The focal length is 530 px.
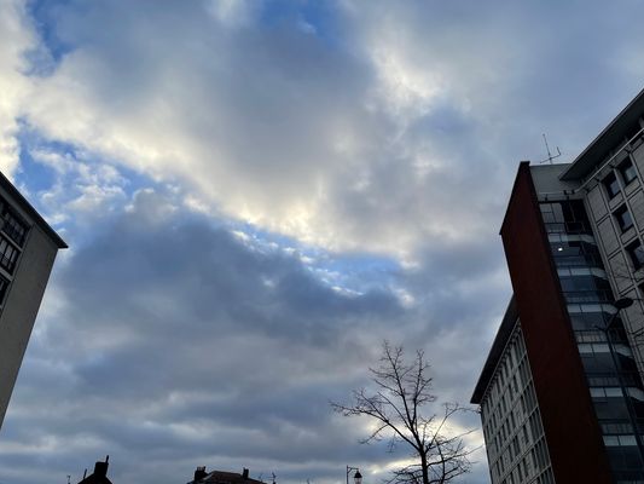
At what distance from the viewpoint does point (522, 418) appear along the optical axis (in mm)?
57066

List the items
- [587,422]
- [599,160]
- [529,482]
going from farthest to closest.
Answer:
[529,482] → [599,160] → [587,422]

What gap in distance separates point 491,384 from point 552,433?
29.1m

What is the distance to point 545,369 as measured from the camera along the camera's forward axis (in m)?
44.8

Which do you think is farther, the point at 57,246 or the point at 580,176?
the point at 57,246

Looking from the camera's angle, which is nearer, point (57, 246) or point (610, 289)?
point (610, 289)

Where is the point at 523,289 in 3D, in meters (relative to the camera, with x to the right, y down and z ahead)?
(18.52, 4.38, 48.76)

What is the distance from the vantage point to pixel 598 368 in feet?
127

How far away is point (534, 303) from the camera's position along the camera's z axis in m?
46.1

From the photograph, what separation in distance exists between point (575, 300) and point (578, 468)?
40.3 ft

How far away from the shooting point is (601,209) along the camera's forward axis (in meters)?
43.4

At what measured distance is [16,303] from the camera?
2027 inches

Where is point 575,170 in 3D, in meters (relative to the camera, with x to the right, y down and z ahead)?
(22.08, -6.25, 46.22)

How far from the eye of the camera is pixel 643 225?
38034 millimetres

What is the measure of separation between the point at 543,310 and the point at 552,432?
33.4ft

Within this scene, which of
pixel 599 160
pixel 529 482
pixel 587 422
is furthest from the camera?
pixel 529 482

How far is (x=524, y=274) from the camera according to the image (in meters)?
48.2

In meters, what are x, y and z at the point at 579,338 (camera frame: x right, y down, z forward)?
(19.40, 7.24, 40.04)

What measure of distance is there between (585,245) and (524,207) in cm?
611

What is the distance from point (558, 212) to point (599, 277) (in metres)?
6.74

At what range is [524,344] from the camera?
52.1 m

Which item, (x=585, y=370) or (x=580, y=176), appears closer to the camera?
(x=585, y=370)

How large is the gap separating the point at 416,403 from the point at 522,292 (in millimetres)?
32145
